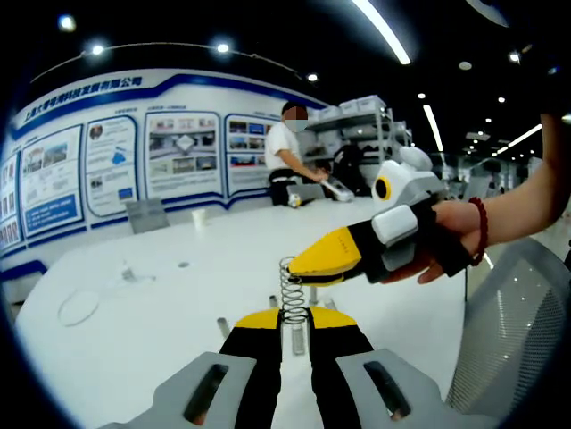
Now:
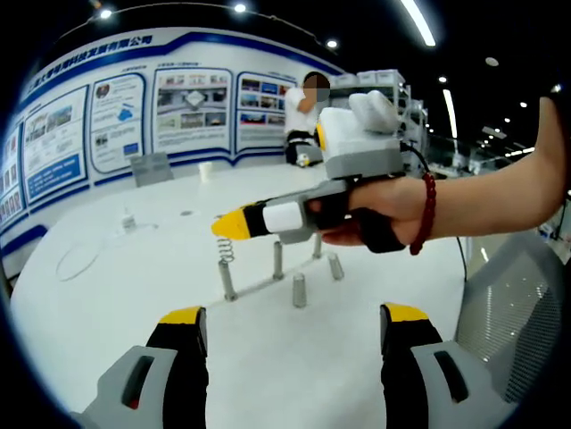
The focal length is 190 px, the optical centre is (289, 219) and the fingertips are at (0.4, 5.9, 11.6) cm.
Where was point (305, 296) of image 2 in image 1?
[304, 344]
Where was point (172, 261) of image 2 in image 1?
[173, 314]
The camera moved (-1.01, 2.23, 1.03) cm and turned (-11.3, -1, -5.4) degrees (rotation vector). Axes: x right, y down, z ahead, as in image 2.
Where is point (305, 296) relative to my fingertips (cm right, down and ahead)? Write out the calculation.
In image 1: (304, 344)
Lens distortion: too large to triangulate
Depth by eye: about 22.7 cm
Right of the camera: about 2.0 cm
Down from the camera: about 9.9 cm
Offset = (right, down, depth) - fingertips = (2.0, 9.9, 22.7) - (0.4, 5.9, 11.6) = (1.6, 4.0, 11.1) cm
Would the fingertips close on that exact spot? no
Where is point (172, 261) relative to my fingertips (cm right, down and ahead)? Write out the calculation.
In image 1: (173, 314)
Lens distortion: too large to triangulate
Depth by eye: about 27.8 cm
Right of the camera: about -20.3 cm
Down from the camera: about 7.4 cm
Offset = (right, down, depth) - fingertips = (-20.3, 7.4, 27.8) - (0.4, 5.9, 11.6) = (-20.7, 1.5, 16.2) cm
Would the fingertips close on that exact spot? no
